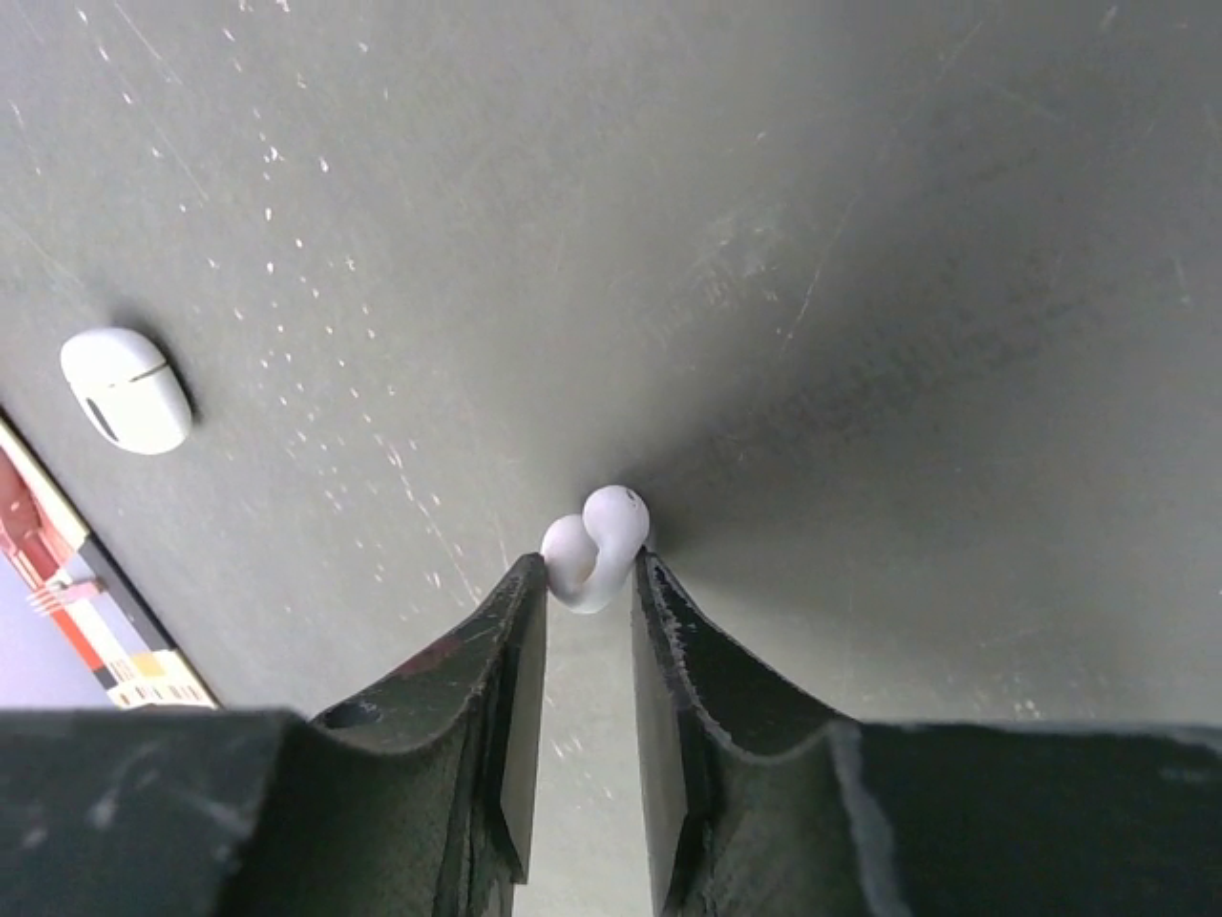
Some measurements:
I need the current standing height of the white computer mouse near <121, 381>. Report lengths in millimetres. I'd say 24 mm.
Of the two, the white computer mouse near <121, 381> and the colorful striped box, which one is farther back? I think the colorful striped box.
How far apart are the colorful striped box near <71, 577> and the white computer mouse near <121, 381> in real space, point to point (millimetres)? 479 mm or so.
